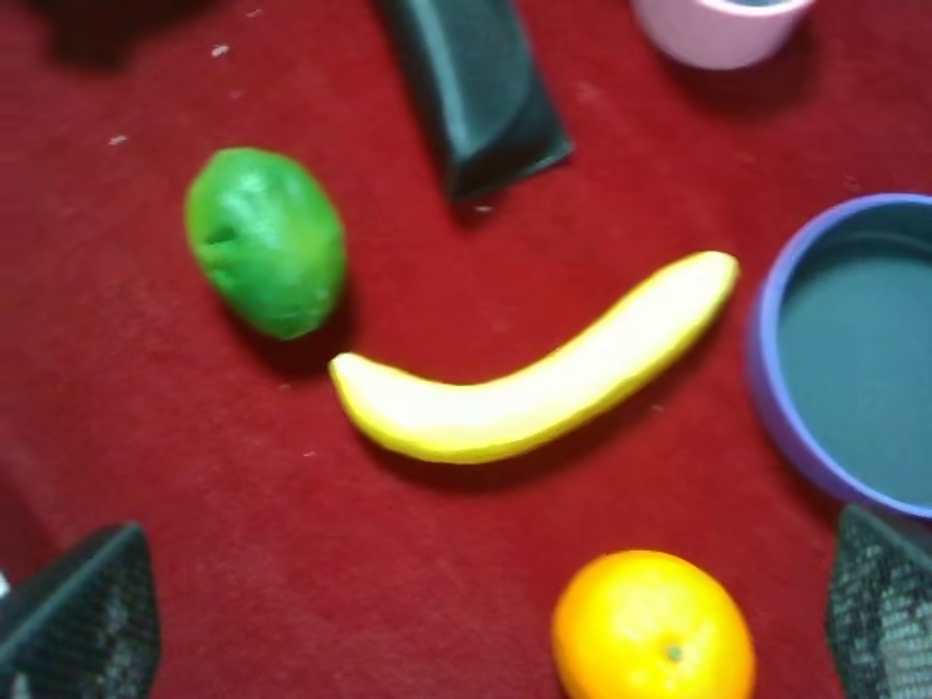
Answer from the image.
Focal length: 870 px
Question: With a tolerance of 0.05m, is the gripper pointed at the lime?
A. No
B. Yes
Answer: A

Question: Give the along-axis distance from the fingertip plane to the lime.
A. 0.25m
B. 0.49m
Answer: A

